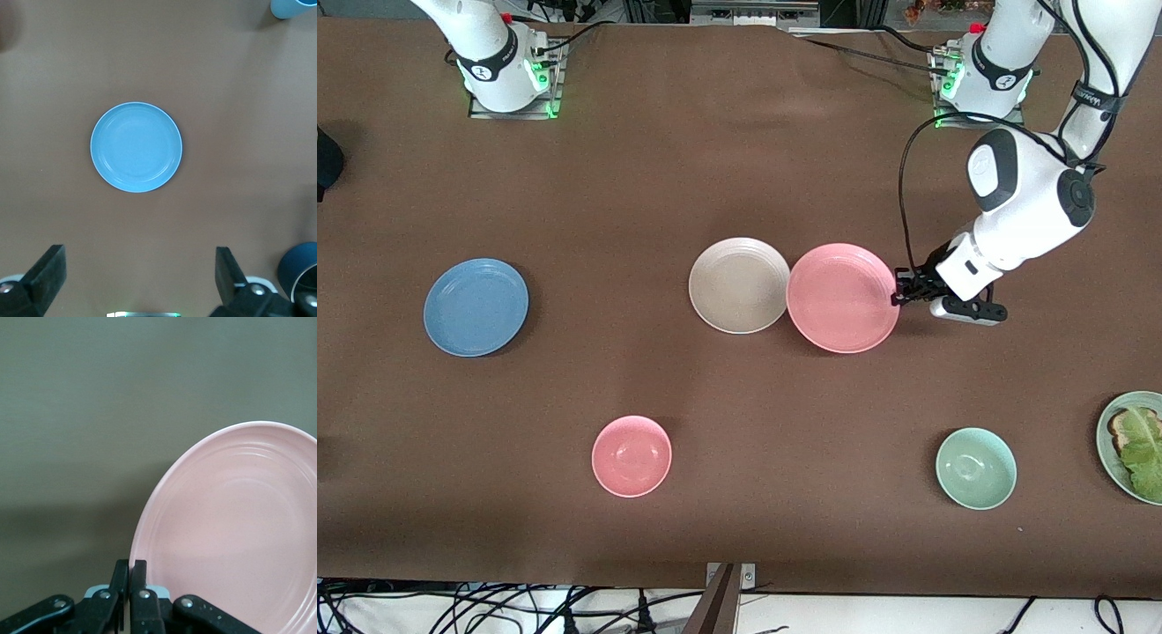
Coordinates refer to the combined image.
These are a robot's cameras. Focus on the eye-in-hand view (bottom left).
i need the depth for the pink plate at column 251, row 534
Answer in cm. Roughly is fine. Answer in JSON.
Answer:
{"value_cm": 21}
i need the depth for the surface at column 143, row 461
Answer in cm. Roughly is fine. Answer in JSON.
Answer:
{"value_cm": 27}
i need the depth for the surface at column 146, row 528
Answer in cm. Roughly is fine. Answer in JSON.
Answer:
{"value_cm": 16}
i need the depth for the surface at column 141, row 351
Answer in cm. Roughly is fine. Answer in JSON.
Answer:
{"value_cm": 26}
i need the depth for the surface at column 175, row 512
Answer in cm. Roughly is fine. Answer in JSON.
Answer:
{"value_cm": 18}
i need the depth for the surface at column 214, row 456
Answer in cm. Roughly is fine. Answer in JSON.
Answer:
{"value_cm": 19}
